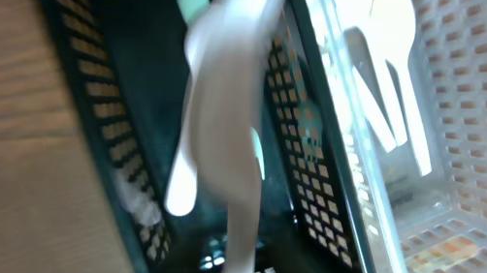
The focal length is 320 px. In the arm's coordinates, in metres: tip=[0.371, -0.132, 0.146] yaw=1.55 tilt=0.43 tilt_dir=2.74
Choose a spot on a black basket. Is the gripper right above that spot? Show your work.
Black basket: pixel (116, 27)
Spot straight below the gripper: (195, 163)
Gap right in the image ≈ -0.057 m
Gap up in the image ≈ 0.099 m
Image right, in the arm's axes = (cos(yaw), sin(yaw)) = (cos(1.55), sin(1.55)) = (0.021, 1.000)
Image up, in the arm's axes = (-sin(yaw), cos(yaw)) = (-1.000, 0.021)
Move = gap right × image right + gap up × image up = -0.057 × (0.021, 1.000) + 0.099 × (-1.000, 0.021) = (-0.100, -0.055) m
Target = tip + move = (0.371, -0.132) + (-0.100, -0.055) = (0.271, -0.187) m
Distance to move = √((-0.100)² + (-0.055)²) = 0.114 m
Lined up (within 0.02 m)? 0.114 ≥ 0.02, so no
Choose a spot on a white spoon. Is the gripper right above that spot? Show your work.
White spoon: pixel (393, 15)
Spot straight below the gripper: (195, 163)
Gap right in the image ≈ 0.154 m
Gap up in the image ≈ 0.117 m
Image right, in the arm's axes = (cos(yaw), sin(yaw)) = (cos(1.55), sin(1.55)) = (0.021, 1.000)
Image up, in the arm's axes = (-sin(yaw), cos(yaw)) = (-1.000, 0.021)
Move = gap right × image right + gap up × image up = 0.154 × (0.021, 1.000) + 0.117 × (-1.000, 0.021) = (-0.114, 0.156) m
Target = tip + move = (0.371, -0.132) + (-0.114, 0.156) = (0.257, 0.024) m
Distance to move = √((-0.114)² + 0.156²) = 0.193 m
Lined up (within 0.02 m)? 0.193 ≥ 0.02, so no
